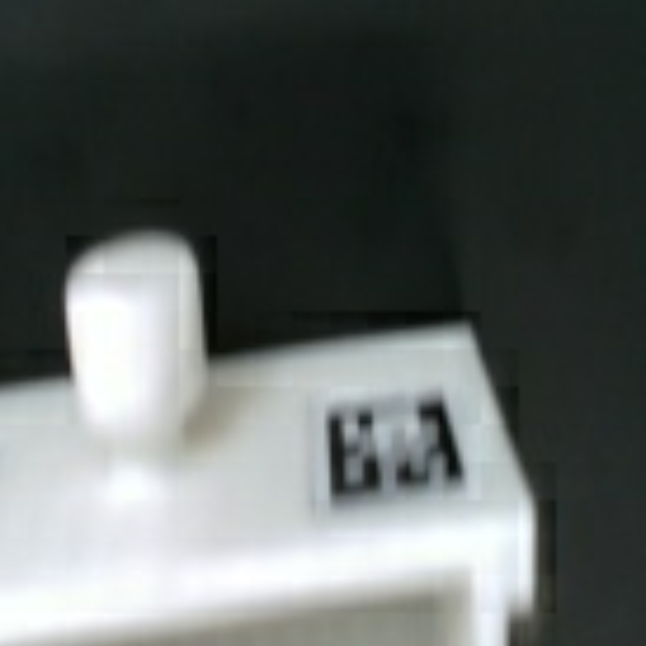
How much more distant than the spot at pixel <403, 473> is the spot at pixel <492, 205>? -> Around 0.030 meters
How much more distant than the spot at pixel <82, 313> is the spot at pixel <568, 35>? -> Around 0.024 meters
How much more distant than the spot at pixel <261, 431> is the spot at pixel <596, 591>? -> Around 0.033 meters
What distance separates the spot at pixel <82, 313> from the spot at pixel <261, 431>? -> Around 0.029 meters
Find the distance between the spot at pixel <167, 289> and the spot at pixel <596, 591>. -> Around 0.098 meters
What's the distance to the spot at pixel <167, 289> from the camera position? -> Around 0.107 meters
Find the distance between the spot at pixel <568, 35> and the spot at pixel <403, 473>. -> Around 0.057 meters
